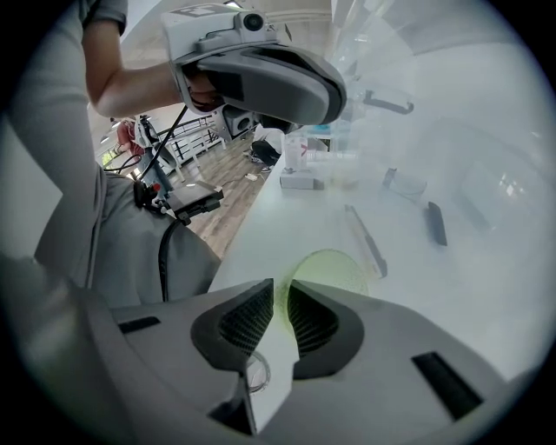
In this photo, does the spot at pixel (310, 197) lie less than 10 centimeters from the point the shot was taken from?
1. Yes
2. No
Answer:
2.
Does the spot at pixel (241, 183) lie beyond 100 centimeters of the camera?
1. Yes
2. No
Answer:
1.
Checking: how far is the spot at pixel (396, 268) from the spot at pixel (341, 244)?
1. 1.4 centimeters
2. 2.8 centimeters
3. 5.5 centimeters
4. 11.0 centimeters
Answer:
4.
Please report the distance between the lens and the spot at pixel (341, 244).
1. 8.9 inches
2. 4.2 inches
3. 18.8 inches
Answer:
1.
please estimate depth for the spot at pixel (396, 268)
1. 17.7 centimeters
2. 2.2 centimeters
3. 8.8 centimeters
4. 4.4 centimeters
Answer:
1.
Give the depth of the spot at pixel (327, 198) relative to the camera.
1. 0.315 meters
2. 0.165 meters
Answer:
1.
